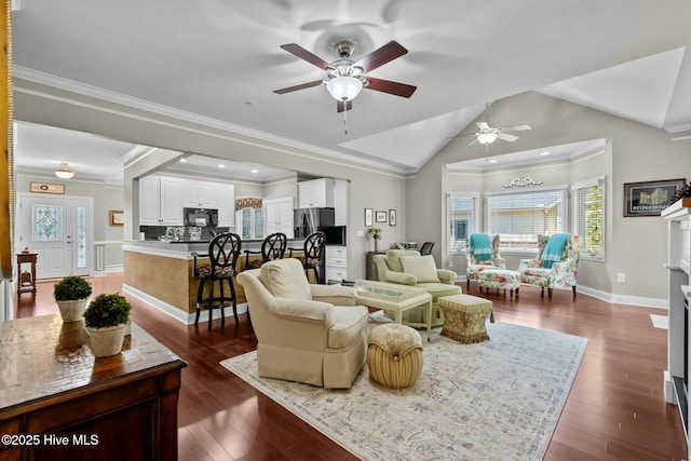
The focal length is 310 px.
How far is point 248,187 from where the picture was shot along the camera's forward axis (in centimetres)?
847

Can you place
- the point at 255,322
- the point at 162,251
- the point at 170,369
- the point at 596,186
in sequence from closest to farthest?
1. the point at 170,369
2. the point at 255,322
3. the point at 162,251
4. the point at 596,186

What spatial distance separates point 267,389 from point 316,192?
4.88 meters

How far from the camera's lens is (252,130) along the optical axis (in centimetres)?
435

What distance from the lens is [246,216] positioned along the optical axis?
823cm

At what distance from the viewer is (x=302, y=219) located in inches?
274

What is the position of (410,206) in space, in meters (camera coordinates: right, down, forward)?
(1.55, -0.56, 7.46)

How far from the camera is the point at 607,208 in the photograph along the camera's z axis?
5145 millimetres

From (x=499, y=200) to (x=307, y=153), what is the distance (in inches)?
180

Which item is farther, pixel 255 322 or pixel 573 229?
pixel 573 229

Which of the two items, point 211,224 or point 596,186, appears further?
point 211,224

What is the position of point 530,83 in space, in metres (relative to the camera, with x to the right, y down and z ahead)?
(1.78, -1.41, 3.03)

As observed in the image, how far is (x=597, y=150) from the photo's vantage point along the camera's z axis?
5480 millimetres

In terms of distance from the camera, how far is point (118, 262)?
8805 millimetres

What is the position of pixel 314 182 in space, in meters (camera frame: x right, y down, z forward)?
(-0.67, -1.03, 6.82)

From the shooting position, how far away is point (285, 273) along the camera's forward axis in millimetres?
2699

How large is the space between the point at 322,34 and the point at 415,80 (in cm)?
107

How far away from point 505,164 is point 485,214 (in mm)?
1169

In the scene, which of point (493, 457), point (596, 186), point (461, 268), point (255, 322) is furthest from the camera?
point (461, 268)

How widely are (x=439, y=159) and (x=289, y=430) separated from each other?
6271 mm

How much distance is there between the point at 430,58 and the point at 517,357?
2.76m

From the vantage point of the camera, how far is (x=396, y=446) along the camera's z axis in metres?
1.72
